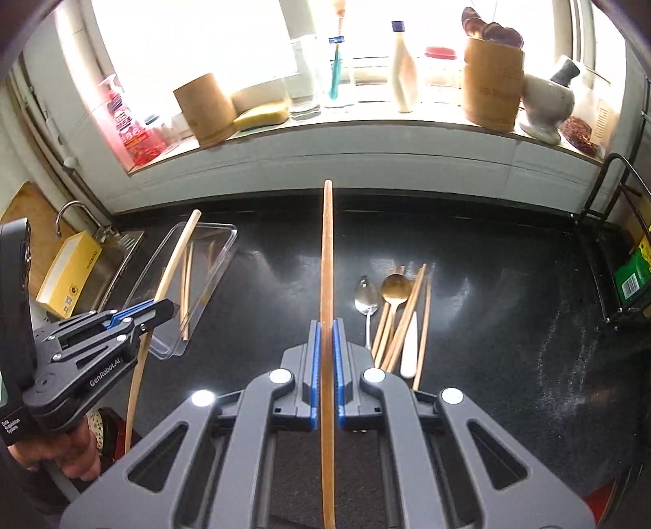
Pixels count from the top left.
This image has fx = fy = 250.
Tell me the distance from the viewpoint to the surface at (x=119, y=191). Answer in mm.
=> 576 mm
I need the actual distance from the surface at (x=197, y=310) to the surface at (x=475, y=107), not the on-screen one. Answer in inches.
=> 21.8 in
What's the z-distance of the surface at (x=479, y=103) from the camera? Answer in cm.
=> 24.7 cm
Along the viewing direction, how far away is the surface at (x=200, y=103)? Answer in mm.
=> 323 mm
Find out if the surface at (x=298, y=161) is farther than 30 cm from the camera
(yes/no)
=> Yes
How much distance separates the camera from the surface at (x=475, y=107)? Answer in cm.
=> 25.7 cm
